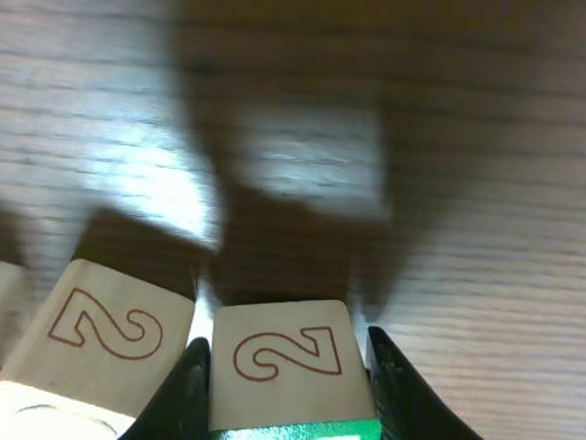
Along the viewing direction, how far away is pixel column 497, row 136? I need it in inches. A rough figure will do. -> 3 in
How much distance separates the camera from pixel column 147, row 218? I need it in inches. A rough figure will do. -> 3 in
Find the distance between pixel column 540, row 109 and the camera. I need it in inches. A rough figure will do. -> 3 in
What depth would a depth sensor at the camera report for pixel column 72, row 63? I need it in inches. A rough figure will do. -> 3 in
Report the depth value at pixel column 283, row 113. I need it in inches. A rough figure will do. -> 3 in
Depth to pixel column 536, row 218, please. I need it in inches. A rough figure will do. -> 3 in
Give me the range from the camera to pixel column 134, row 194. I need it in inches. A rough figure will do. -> 3 in
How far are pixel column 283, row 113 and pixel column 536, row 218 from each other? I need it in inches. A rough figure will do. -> 2 in
